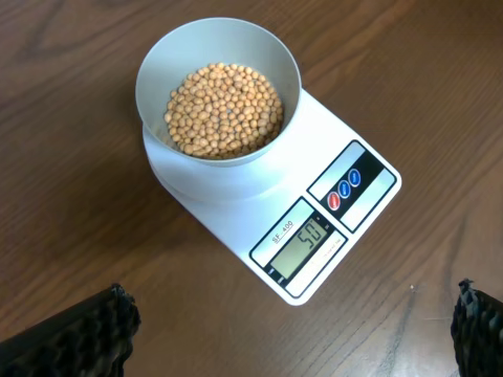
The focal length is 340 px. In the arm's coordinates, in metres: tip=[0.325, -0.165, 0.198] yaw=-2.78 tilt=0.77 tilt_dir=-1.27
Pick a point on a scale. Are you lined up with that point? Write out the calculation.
Scale: at (289, 203)
Spot straight below the gripper: (278, 300)
Offset right in the image: about 0.007 m
Offset up in the image: about 0.080 m
Image right, in the arm's axes = (cos(yaw), sin(yaw)) = (cos(-2.78), sin(-2.78)) = (-0.935, -0.354)
Image up, in the arm's axes = (-sin(yaw), cos(yaw)) = (0.354, -0.935)
Move = offset right * image right + offset up * image up = 0.007 * (-0.935, -0.354) + 0.080 * (0.354, -0.935) = (0.022, -0.077) m
New position = tip + move = (0.325, -0.165) + (0.022, -0.077) = (0.347, -0.242) m
Length of the move = sqrt(0.022^2 + (-0.077)^2) = 0.080 m
Lined up (within 0.02 m)? 0.080 >= 0.02, so no
